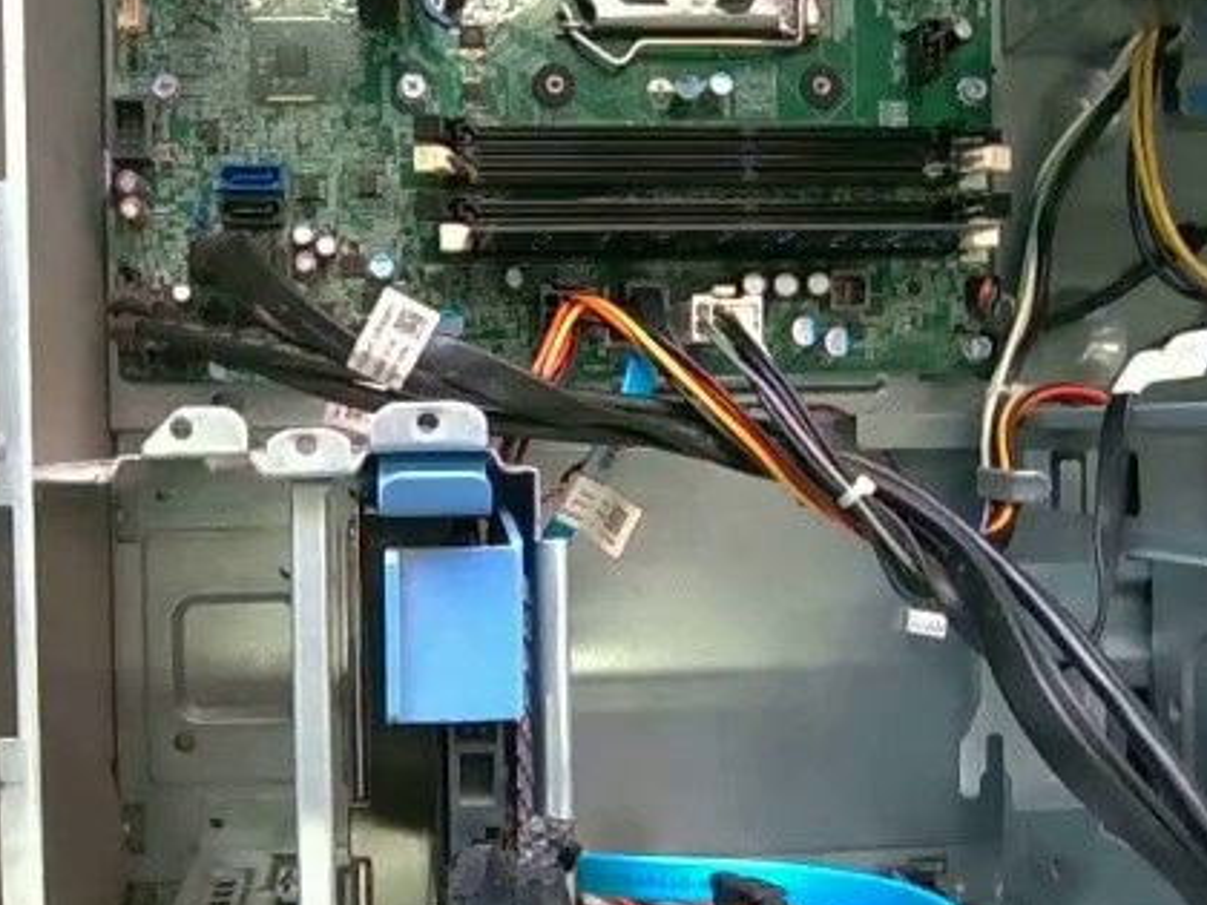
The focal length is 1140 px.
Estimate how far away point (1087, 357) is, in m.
0.332
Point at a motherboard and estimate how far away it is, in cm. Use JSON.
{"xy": [501, 33], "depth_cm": 31.1}
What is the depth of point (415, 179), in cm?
30.9
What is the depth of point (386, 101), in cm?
30.9
